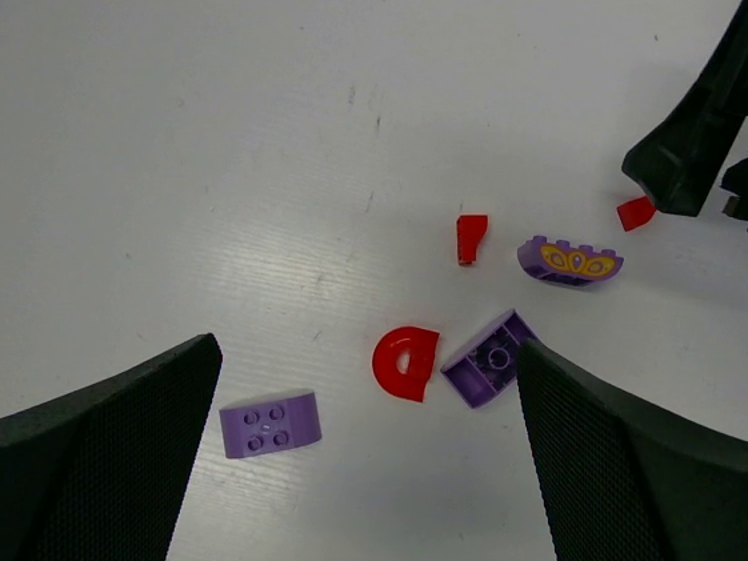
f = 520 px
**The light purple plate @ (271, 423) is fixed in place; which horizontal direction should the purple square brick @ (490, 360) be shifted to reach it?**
left

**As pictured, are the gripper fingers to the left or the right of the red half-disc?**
left

